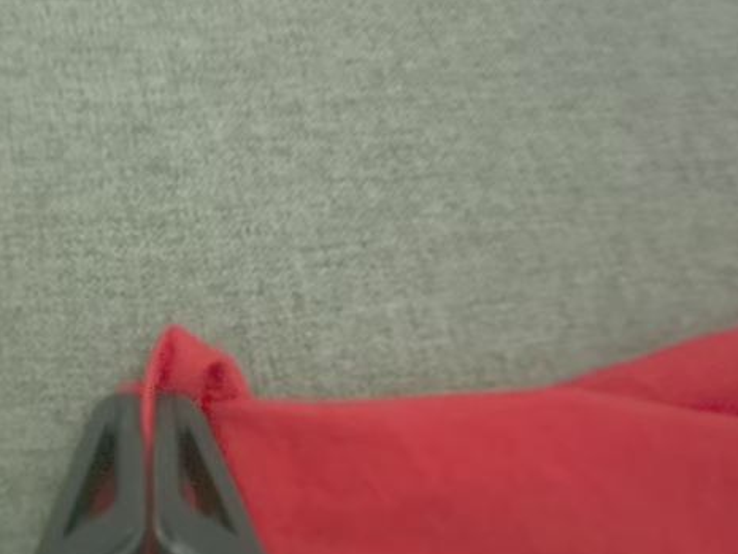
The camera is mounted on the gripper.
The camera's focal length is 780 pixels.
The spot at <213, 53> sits 0.13 m from the camera.
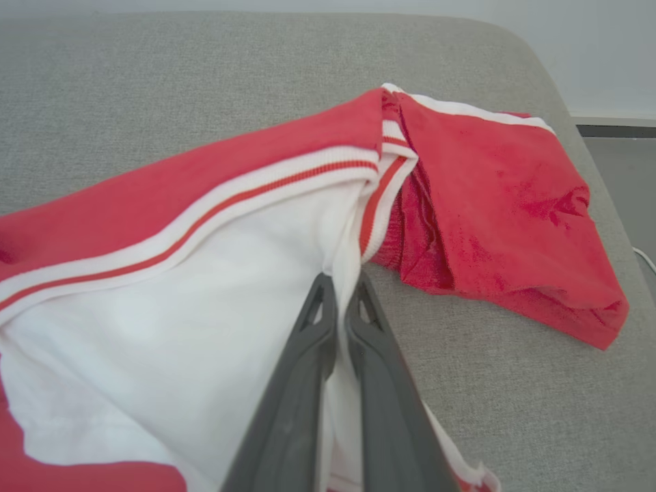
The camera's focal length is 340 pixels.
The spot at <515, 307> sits 0.19 m from the camera.
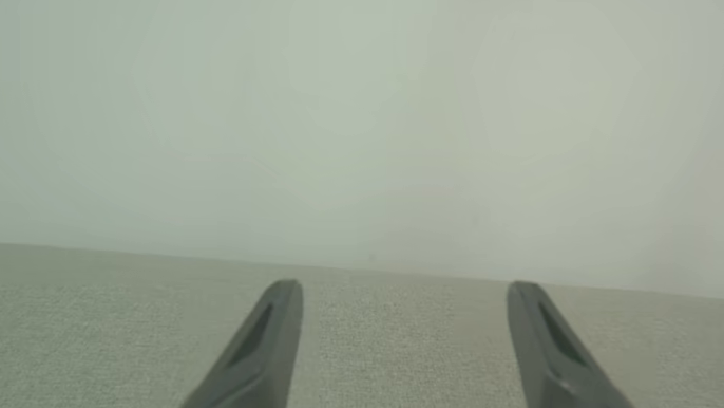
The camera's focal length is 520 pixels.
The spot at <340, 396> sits 0.26 m from the camera.
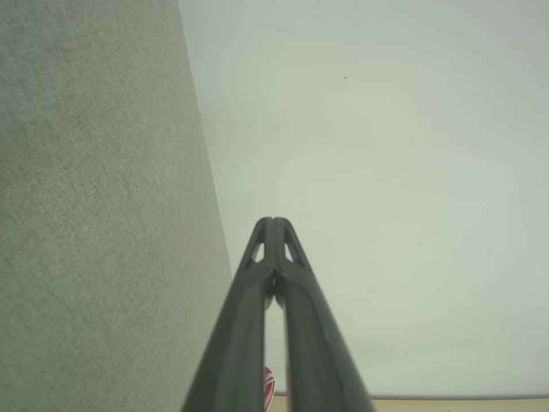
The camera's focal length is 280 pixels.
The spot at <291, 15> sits 0.48 m from the camera.
